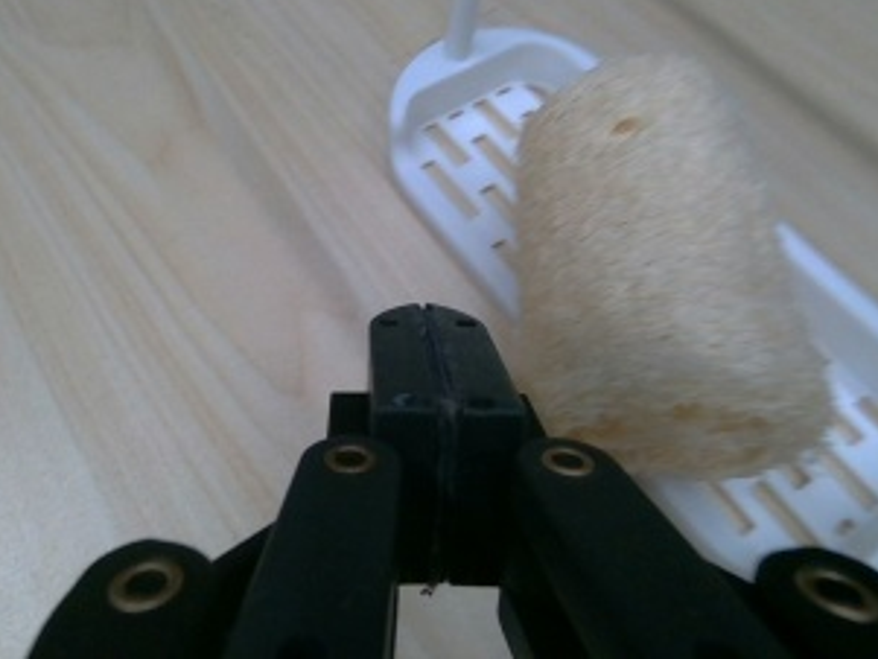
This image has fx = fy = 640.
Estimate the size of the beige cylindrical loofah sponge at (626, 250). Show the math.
Real size ≈ 8.1 cm
Opposite edges: (569, 92), (709, 475)
Apparent size = √((709 - 569)² + (475 - 92)²) = 408 px
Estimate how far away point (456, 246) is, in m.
0.163
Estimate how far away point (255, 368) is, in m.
0.151
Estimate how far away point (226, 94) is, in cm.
19.2
